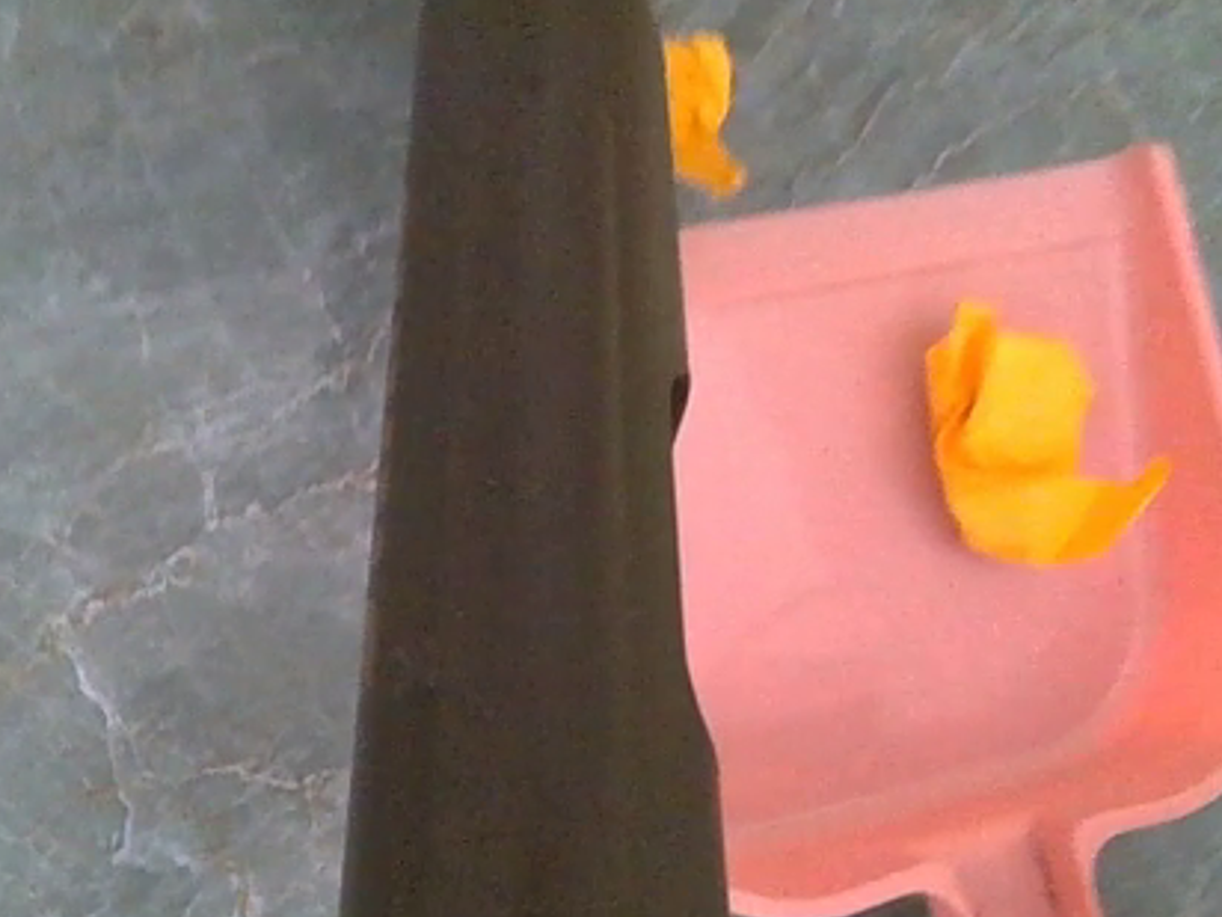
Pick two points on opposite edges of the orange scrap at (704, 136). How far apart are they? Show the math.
Actual span ~ 2.8 cm
Endpoints: (696, 34), (709, 193)
Span in pixels = sqrt((709 - 696)**2 + (193 - 34)**2) = 160 px
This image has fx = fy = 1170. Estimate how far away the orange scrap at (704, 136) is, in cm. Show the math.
Distance from the camera = focal length * actual span / span in pixels = 1170 * 2.8 / 160 = 20.5 cm
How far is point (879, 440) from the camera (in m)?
0.230
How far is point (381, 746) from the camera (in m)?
0.073
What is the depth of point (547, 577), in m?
0.075
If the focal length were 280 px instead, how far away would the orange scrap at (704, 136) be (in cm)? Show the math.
Distance from the camera = focal length * actual span / span in pixels = 280 * 2.8 / 160 = 4.9 cm
